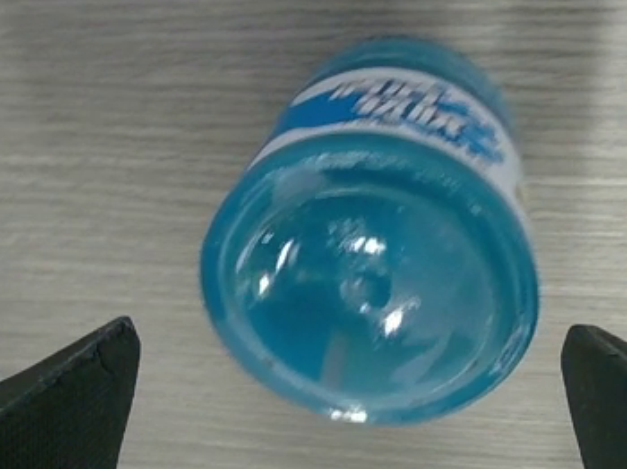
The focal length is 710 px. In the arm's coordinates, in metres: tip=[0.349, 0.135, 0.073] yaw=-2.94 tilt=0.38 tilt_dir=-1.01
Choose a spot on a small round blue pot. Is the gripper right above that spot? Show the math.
Small round blue pot: pixel (369, 233)
Going straight down, the gripper lands at: (358, 331)
Offset right in the picture ≈ 0.003 m
Offset up in the picture ≈ 0.030 m
Picture right, in the arm's axes = (cos(yaw), sin(yaw)) = (cos(-2.94), sin(-2.94)) = (-0.980, -0.200)
Picture up, in the arm's axes = (-sin(yaw), cos(yaw)) = (0.200, -0.980)
Move = offset right × picture right + offset up × picture up = 0.003 × (-0.980, -0.200) + 0.030 × (0.200, -0.980) = (0.003, -0.030) m
New position = tip + move = (0.349, 0.135) + (0.003, -0.030) = (0.352, 0.105) m
Distance to move = √(0.003² + (-0.030)²) = 0.030 m
Lined up (within 0.02 m)? 0.030 ≥ 0.02, so no
